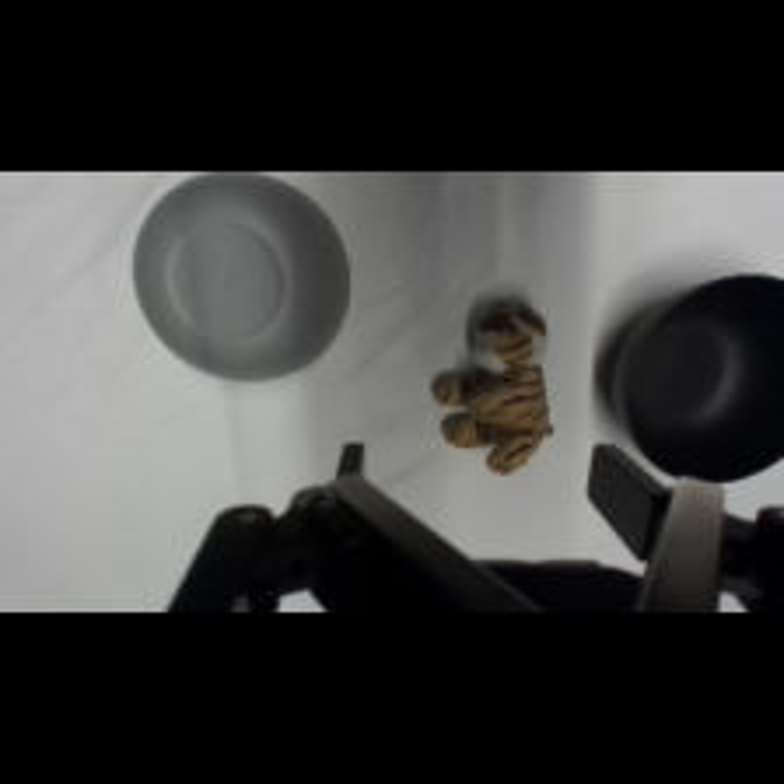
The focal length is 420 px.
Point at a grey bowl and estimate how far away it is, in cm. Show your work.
Pixel: (239, 274)
Endpoints: (134, 278), (348, 278)
Apparent span = 348 - 134 = 214 px
Real span ≈ 15.9 cm
Distance from the camera = focal length × real span / apparent span = 420 × 15.9 / 214 = 31.2 cm
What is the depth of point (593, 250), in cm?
37.9
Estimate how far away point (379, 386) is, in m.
0.395
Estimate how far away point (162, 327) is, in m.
0.322
